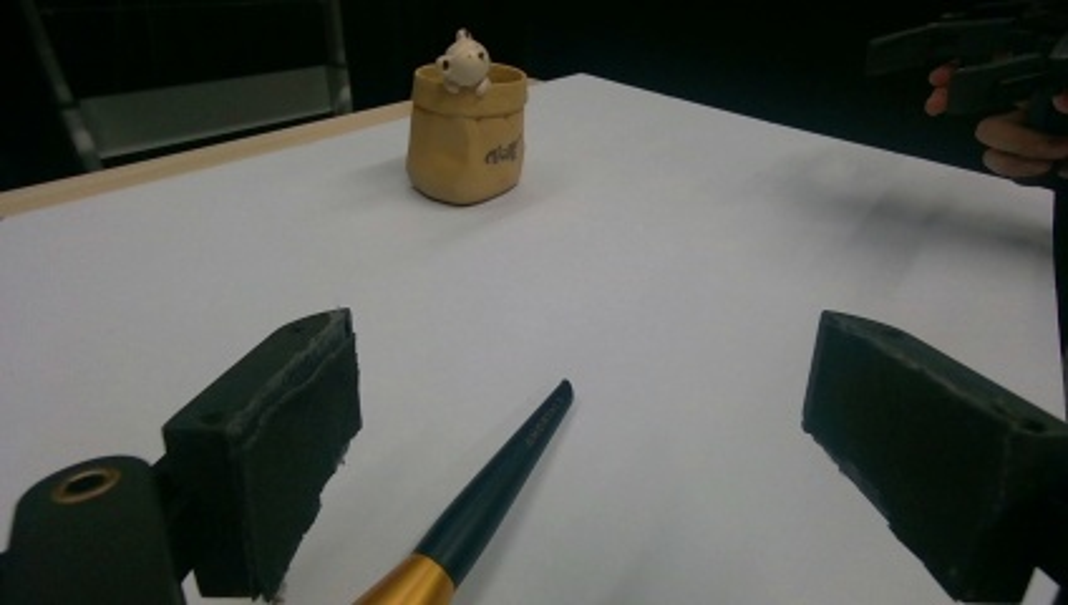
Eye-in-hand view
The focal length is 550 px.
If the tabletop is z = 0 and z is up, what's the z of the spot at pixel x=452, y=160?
3.2 centimeters

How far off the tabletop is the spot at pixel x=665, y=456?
0.0 centimeters

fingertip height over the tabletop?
9.7 centimeters

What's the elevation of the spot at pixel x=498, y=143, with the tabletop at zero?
4.0 centimeters

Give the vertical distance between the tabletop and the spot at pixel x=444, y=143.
4.1 centimeters

